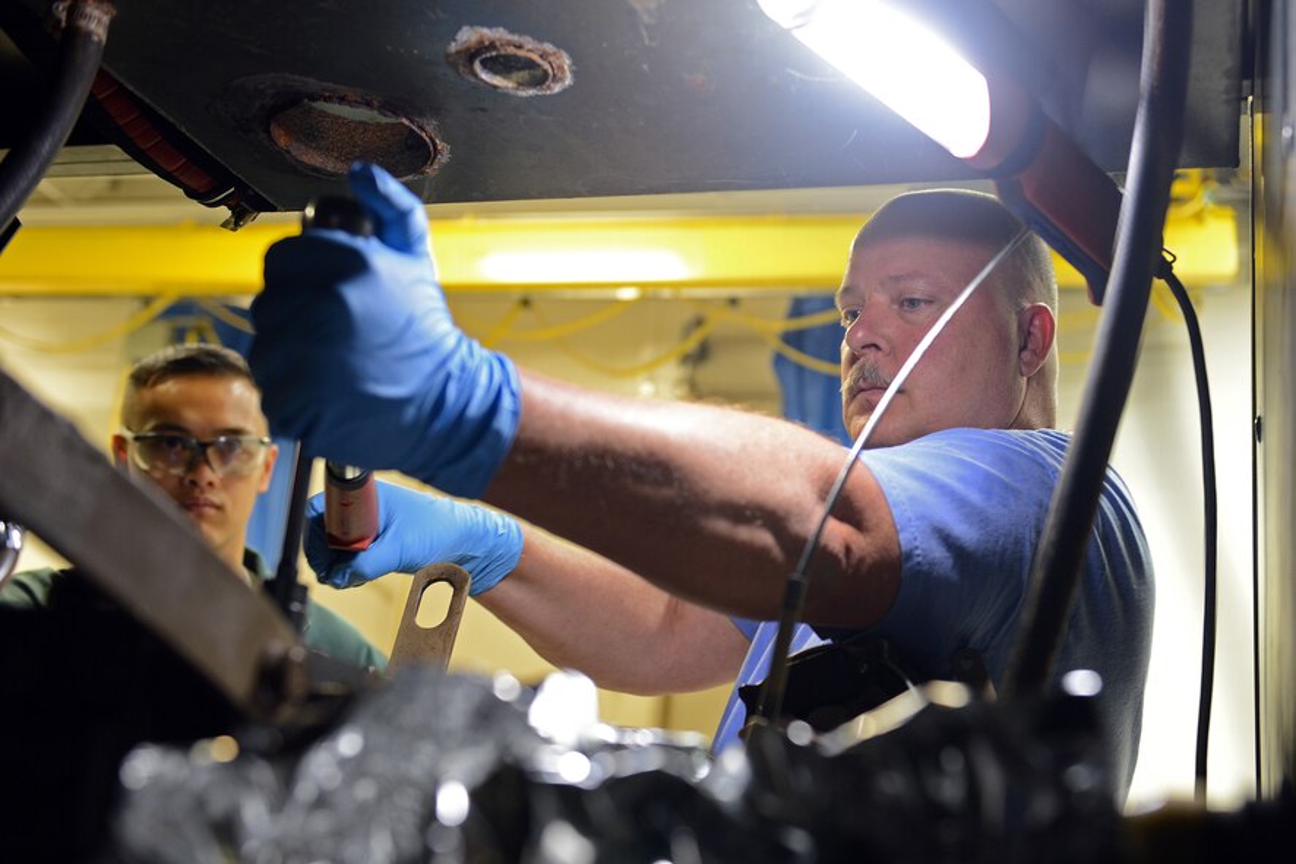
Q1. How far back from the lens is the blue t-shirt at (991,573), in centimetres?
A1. 167.1

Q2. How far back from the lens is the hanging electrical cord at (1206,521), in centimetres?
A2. 162.8

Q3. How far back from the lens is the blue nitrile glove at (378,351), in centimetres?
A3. 131.9

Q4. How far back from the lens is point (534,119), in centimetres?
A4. 167.7

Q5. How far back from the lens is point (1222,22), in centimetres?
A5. 159.6

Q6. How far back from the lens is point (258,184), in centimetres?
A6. 181.0

